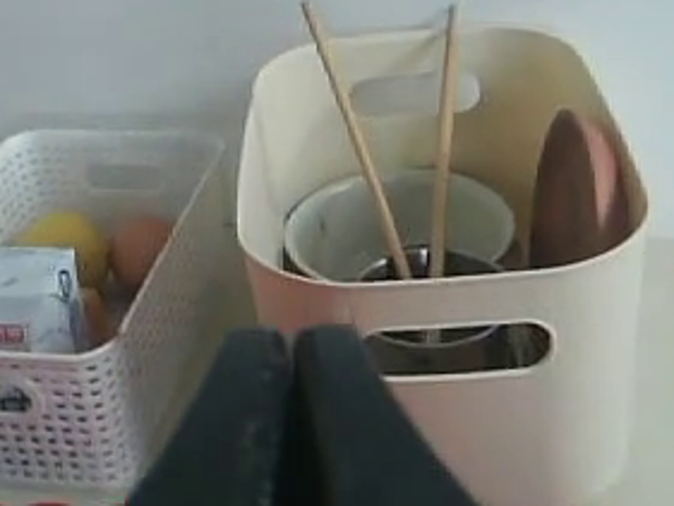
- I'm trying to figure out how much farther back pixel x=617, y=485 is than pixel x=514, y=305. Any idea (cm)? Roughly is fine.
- 9 cm
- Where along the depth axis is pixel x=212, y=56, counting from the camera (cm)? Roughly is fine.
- 73 cm
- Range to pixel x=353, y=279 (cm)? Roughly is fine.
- 71 cm
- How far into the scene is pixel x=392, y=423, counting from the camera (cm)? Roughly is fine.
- 10 cm
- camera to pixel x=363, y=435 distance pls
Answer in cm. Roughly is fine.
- 10 cm
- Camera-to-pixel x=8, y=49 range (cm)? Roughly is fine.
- 76 cm
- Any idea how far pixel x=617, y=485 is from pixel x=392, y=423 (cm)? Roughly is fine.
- 50 cm
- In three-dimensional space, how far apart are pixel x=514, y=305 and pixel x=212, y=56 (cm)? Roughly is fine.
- 32 cm
